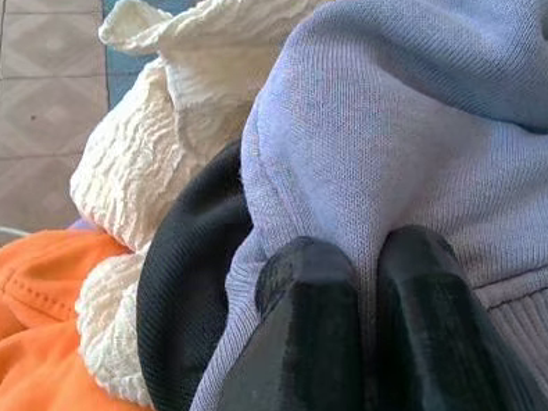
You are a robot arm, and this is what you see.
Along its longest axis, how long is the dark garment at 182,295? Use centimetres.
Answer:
It's 5.3 centimetres long.
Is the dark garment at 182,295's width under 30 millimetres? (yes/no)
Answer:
Yes
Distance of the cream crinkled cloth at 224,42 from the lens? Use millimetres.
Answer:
Close to 138 millimetres.
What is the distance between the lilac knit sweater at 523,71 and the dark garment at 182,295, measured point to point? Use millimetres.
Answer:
That's roughly 79 millimetres.
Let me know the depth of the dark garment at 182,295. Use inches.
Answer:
That's 4.2 inches.
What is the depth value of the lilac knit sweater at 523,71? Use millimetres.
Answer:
111 millimetres.
